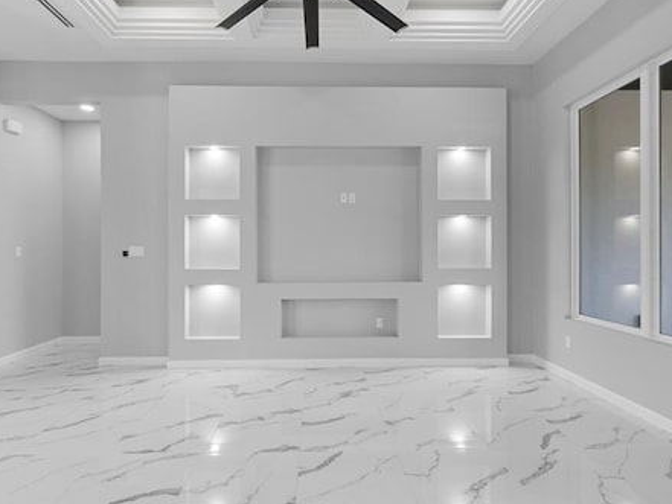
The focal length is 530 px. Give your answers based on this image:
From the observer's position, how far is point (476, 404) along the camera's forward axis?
4.36 m

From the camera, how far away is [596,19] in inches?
185

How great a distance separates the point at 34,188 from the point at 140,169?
1.88m

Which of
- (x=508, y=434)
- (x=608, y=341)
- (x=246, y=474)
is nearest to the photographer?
(x=246, y=474)

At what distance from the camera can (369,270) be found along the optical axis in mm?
5995

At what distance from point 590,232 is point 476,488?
10.0 feet

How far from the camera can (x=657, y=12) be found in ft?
12.7

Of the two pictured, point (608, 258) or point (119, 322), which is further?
point (119, 322)

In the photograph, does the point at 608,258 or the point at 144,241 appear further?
the point at 144,241

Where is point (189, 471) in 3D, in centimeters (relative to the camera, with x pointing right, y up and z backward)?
(-82, -122, -294)

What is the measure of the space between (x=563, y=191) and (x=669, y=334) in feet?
6.23

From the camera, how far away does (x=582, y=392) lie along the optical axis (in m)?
4.77

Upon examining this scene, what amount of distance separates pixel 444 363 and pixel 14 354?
4.94 m

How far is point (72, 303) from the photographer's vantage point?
7360 millimetres

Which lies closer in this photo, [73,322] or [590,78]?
[590,78]

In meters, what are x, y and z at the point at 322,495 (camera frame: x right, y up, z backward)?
(-0.07, -1.22, -2.66)

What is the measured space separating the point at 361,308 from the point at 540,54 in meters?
3.30

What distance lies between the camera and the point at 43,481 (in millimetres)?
2801

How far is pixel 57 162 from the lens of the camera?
7.23 metres

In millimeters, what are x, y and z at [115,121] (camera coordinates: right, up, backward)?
(-2424, 1435, -5792)

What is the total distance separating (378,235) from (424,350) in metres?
1.36

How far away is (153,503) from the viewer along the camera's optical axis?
2559 millimetres

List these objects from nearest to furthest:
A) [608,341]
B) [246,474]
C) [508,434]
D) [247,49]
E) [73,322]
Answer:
[246,474] → [508,434] → [608,341] → [247,49] → [73,322]
